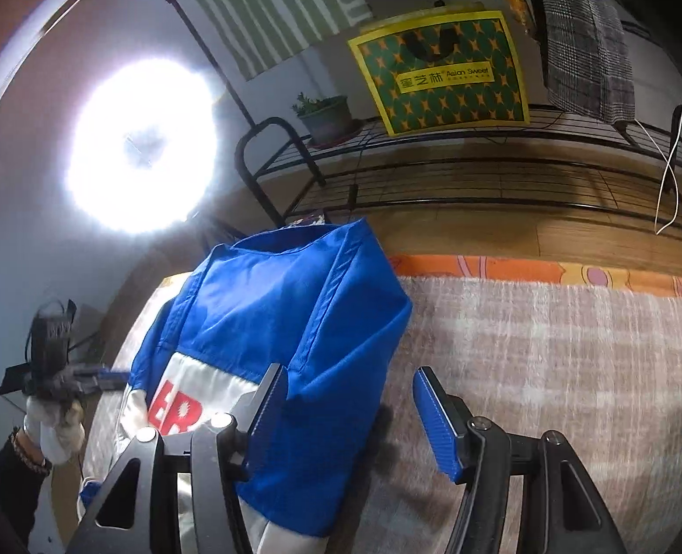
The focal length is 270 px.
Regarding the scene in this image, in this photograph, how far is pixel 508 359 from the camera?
11.0cm

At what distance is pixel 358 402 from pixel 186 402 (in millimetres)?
159

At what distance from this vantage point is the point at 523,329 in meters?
0.12

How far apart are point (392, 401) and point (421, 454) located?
3.3cm

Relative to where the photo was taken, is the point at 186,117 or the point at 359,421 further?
the point at 186,117

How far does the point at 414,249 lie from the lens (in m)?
0.64

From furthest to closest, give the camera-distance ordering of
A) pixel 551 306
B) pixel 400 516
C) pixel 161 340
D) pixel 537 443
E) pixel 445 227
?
pixel 445 227, pixel 161 340, pixel 551 306, pixel 400 516, pixel 537 443

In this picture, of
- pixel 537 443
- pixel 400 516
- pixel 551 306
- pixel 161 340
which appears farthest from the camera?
pixel 161 340

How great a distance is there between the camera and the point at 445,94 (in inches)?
17.22

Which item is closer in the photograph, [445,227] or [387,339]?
[387,339]

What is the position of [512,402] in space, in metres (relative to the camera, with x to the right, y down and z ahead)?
(0.079, 0.056, 0.096)

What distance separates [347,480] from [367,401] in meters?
0.04

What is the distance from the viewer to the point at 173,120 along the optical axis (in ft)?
1.05

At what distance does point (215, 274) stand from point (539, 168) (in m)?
0.93

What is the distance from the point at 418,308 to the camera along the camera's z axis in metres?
0.15

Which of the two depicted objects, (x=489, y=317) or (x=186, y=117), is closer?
(x=489, y=317)

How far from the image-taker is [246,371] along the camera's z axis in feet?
0.56

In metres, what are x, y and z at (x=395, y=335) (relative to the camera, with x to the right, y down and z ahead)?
(0.028, 0.030, 0.135)

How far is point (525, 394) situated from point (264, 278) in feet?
0.69

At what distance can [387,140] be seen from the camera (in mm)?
592

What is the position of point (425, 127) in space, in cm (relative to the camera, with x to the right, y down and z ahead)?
(18.9, -34.2, 52.3)

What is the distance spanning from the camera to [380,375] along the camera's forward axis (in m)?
0.12

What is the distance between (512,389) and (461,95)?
0.57 m
